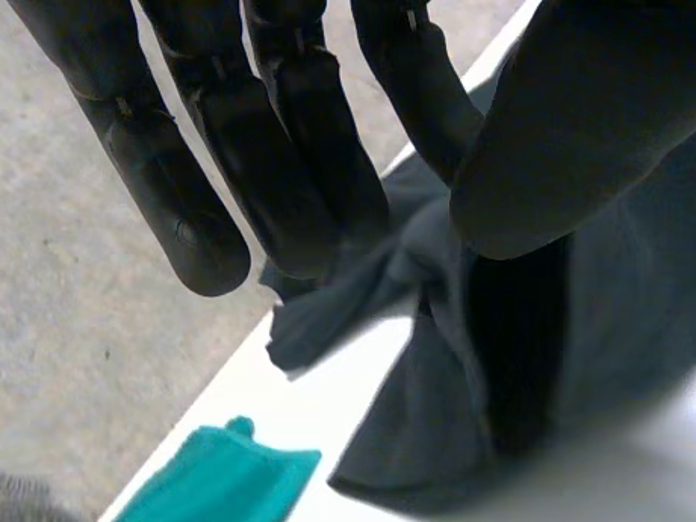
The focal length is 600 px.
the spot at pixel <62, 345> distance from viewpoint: 579 millimeters
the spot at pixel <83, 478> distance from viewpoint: 587 millimeters
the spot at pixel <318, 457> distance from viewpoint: 336 millimeters
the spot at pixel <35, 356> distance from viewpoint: 570 millimeters
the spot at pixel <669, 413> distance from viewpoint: 193 millimeters
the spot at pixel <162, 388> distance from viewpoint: 614 millimeters
